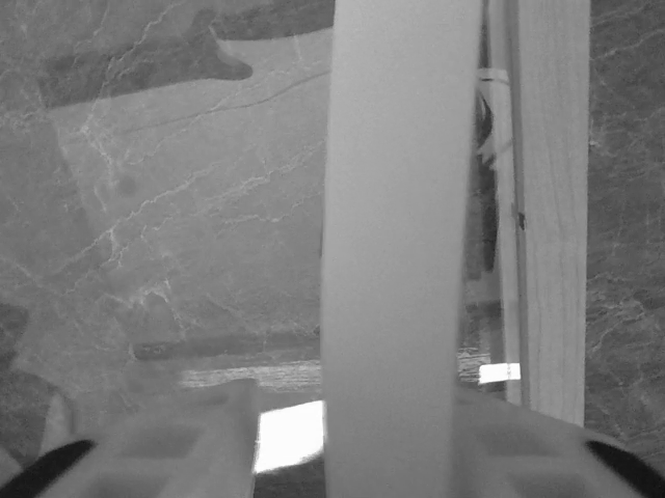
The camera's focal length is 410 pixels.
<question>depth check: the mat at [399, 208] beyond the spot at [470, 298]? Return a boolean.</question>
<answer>false</answer>
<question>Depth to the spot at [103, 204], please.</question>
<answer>173 mm</answer>
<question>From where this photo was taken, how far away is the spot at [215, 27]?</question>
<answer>144 mm</answer>
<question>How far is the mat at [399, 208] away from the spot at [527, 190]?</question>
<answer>89 mm</answer>
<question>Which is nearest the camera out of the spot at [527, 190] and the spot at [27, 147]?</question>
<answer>the spot at [527, 190]</answer>
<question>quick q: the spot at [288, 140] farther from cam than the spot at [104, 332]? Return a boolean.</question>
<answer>false</answer>
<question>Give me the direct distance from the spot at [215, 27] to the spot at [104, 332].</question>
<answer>148 mm</answer>
